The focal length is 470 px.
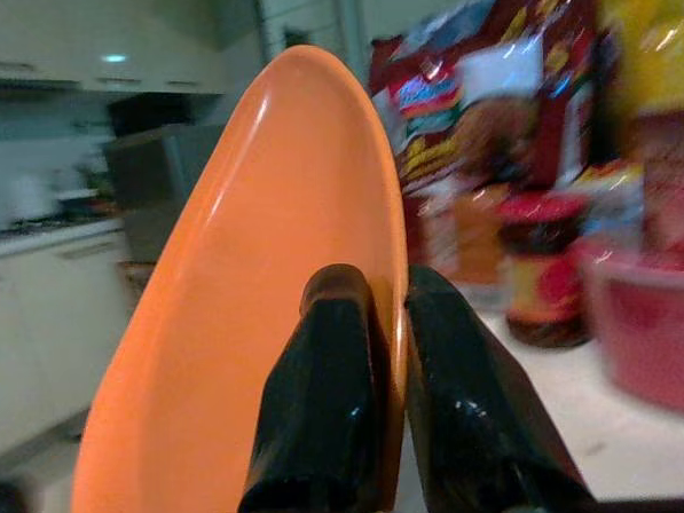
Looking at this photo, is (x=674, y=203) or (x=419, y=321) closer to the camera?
(x=419, y=321)

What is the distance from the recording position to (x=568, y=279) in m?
0.315

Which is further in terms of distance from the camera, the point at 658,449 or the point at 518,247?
the point at 518,247

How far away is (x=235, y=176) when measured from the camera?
23.1 centimetres

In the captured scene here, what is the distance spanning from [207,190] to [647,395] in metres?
0.255

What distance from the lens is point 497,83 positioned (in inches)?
13.71

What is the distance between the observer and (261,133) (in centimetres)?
22.0

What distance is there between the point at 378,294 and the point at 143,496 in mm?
149

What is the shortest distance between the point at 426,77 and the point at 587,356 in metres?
0.256

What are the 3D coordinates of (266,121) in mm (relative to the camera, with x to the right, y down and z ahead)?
(-36, -63, 218)

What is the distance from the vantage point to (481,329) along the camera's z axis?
0.071 meters

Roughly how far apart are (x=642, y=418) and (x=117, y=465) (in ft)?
0.868

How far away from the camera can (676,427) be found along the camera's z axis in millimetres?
245

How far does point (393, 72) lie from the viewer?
42.1 centimetres

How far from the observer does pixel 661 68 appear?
1.004ft

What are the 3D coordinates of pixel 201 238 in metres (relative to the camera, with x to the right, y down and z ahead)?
(-0.070, -0.009, 0.233)

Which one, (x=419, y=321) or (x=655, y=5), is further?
(x=655, y=5)

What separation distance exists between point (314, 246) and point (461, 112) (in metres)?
0.273

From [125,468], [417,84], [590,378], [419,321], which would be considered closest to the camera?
[419,321]

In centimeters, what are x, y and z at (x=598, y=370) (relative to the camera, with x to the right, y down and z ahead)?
(17.0, 7.5, 30.7)

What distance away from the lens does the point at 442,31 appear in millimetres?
426

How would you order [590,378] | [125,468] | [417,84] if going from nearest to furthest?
[125,468] < [590,378] < [417,84]

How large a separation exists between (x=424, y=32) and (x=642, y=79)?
7.73 inches
